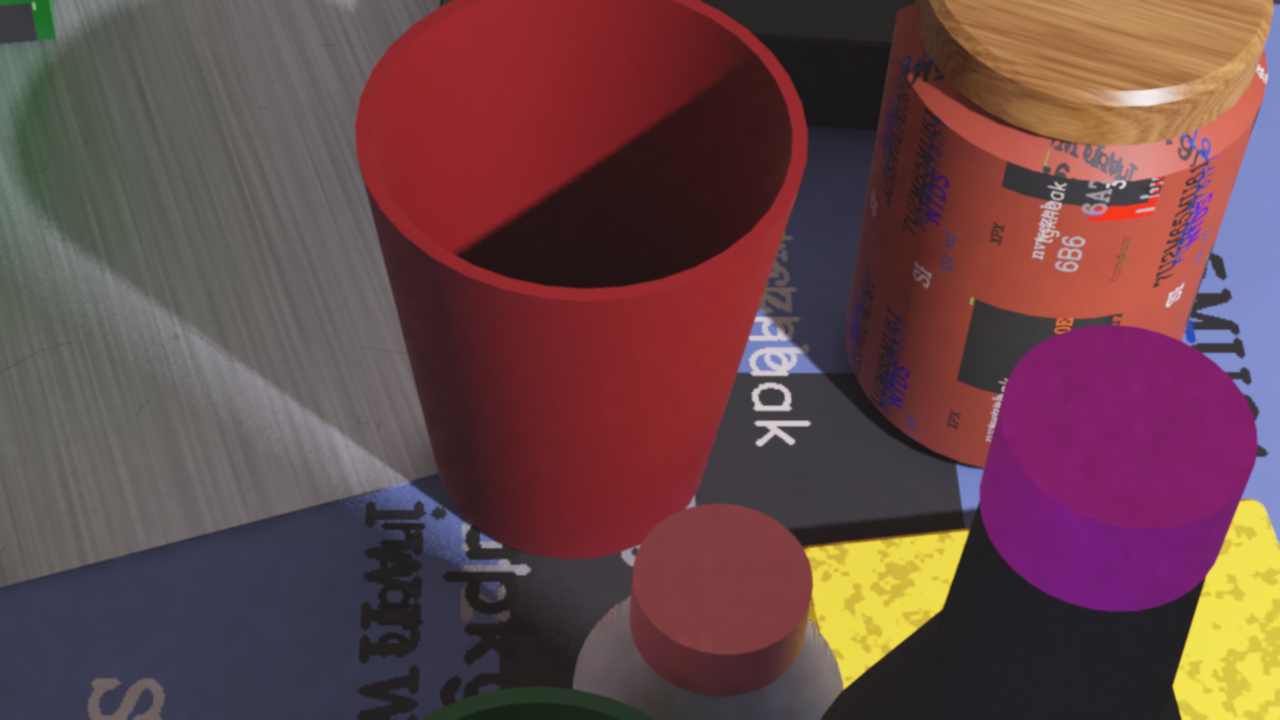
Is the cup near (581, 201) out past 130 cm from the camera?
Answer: no
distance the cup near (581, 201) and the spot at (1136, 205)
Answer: They're about 12.7 cm apart.
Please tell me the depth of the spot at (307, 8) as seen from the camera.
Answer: The camera is 65.9 cm from the spot at (307, 8).
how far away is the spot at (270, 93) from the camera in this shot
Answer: 63.8 cm.
